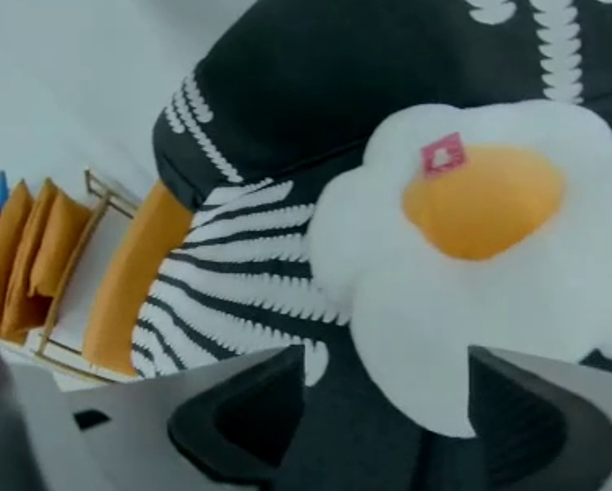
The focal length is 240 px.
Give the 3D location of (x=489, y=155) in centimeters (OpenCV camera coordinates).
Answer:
(14.9, -7.7, 15.7)

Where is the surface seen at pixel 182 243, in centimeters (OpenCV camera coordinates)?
(-36.3, -0.4, 72.9)

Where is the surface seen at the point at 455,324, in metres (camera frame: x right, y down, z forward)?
(0.090, 0.052, 0.131)

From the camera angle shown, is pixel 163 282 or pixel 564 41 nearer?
pixel 564 41

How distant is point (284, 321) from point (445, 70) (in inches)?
14.43

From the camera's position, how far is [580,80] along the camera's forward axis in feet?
0.42

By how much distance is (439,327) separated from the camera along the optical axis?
137mm

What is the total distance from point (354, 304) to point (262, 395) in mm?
135

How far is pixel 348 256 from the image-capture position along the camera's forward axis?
21.3cm

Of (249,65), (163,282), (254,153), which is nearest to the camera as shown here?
(249,65)

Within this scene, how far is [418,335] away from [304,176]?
1.189 feet

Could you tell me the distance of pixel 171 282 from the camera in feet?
2.10

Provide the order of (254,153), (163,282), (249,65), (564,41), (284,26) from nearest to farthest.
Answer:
1. (564,41)
2. (284,26)
3. (249,65)
4. (254,153)
5. (163,282)

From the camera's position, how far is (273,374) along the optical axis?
2.95 inches

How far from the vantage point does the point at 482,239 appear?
13.9 cm

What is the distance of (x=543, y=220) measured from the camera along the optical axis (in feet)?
0.37

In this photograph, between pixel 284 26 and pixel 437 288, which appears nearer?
pixel 437 288

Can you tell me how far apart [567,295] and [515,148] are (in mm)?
133

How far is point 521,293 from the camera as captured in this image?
0.11 meters

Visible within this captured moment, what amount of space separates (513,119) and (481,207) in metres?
0.11

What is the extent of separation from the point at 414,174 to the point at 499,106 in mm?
128

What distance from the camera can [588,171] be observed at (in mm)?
95

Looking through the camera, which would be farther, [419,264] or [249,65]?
[249,65]
